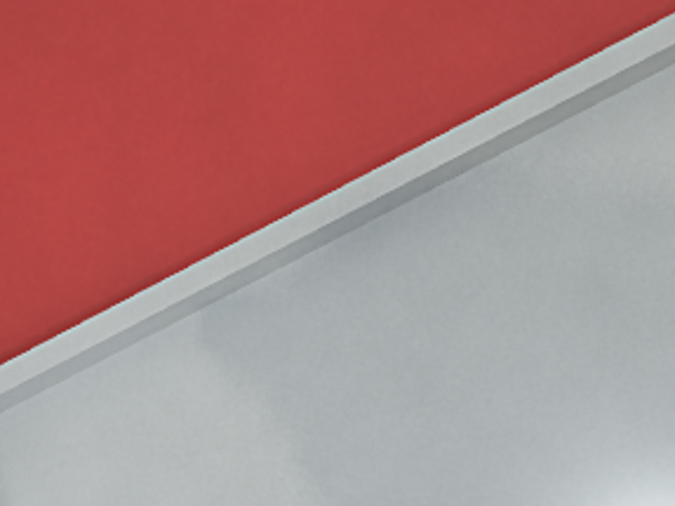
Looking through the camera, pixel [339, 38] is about 24.7 cm away.
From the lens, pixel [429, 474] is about 20.9 cm away.
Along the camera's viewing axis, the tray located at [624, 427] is 20.0 cm out.
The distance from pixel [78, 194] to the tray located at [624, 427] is 14.1 cm.
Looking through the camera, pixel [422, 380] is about 21.5 cm away.
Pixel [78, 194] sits 25.5 cm from the camera.
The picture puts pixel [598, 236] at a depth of 21.3 cm.
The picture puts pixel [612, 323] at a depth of 20.7 cm.
